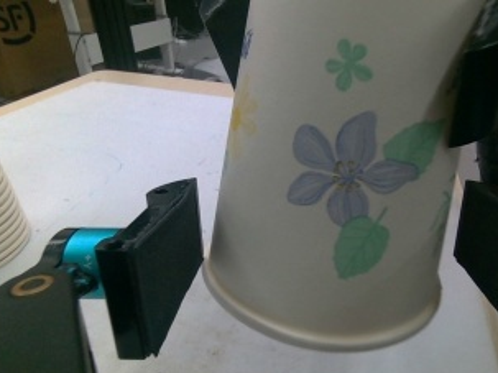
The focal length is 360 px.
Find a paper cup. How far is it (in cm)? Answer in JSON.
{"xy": [319, 268], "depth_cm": 7.2}
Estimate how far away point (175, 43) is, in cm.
285.9
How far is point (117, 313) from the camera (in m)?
0.070
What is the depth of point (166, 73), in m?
2.434
